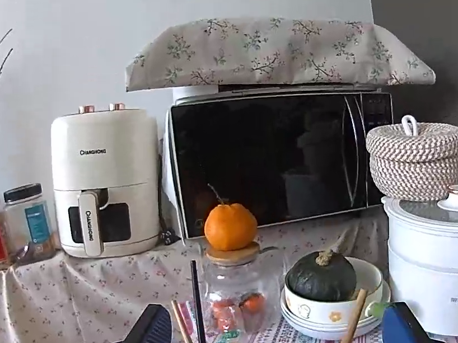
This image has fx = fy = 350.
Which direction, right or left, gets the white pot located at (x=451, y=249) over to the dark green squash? Left.
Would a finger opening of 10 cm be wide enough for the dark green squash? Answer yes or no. Yes.
